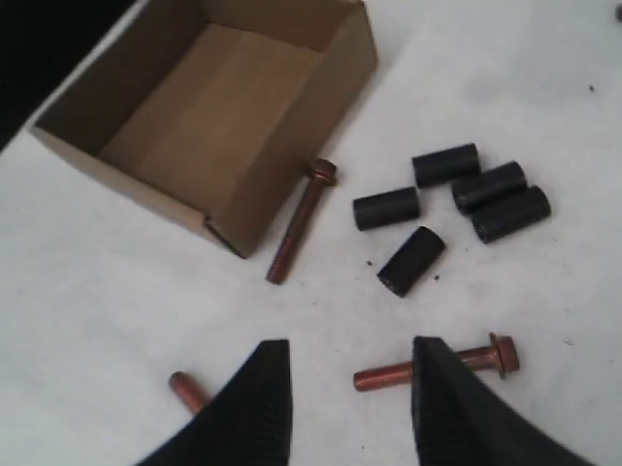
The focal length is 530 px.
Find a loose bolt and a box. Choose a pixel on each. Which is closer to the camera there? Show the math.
Loose bolt: pixel (390, 376), depth ≈ 25.2 cm
Box: pixel (214, 107), depth ≈ 36.8 cm
Depths: 25.2 < 36.8
Answer: loose bolt
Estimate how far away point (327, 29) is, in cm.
35.0
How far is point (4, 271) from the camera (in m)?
0.343
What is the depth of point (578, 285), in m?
0.259
